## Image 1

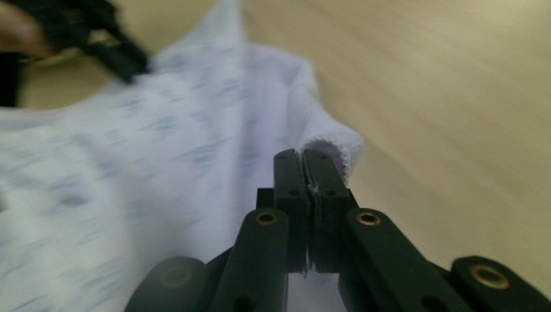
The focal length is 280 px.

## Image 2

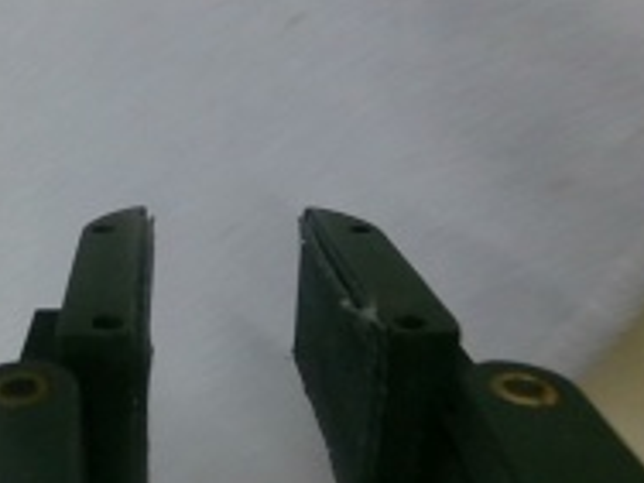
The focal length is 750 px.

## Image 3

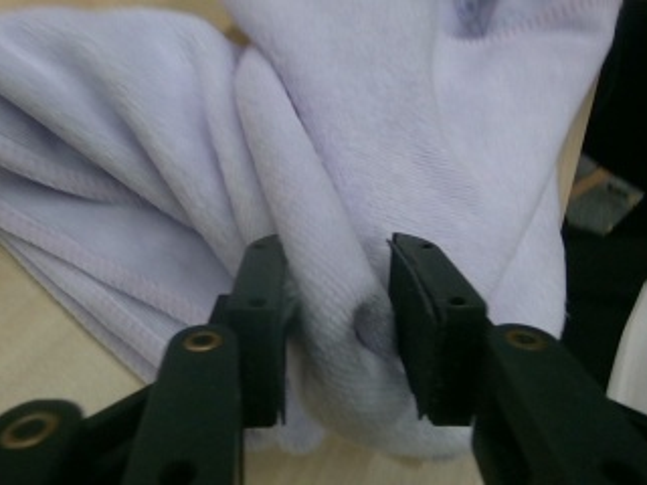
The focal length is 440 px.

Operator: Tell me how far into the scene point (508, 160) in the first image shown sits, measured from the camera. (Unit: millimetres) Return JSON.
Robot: {"result_mm": 178}
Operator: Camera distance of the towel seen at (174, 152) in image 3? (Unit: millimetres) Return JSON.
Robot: {"result_mm": 111}
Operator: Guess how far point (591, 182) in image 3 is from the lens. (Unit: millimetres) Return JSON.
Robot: {"result_mm": 1396}
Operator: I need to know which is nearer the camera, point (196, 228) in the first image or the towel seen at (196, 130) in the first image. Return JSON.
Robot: {"result": "point (196, 228) in the first image"}
